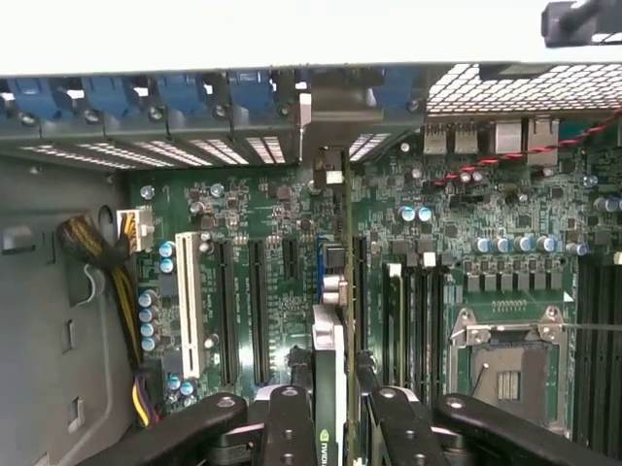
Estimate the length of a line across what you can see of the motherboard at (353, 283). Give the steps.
Real span ≈ 27.4 cm
Edges: (138, 280), (578, 287)
Span in the image = √((578 - 138)² + (287 - 280)²) = 440 px
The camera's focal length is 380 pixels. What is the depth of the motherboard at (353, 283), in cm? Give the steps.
Distance from the camera = focal length × real span / span in the image = 380 × 27.4 / 440 = 23.7 cm
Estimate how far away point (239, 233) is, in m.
0.232
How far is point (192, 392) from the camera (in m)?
0.238
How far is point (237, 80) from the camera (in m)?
0.105
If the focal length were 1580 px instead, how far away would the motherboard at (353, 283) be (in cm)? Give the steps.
Distance from the camera = focal length × real span / span in the image = 1580 × 27.4 / 440 = 98.4 cm
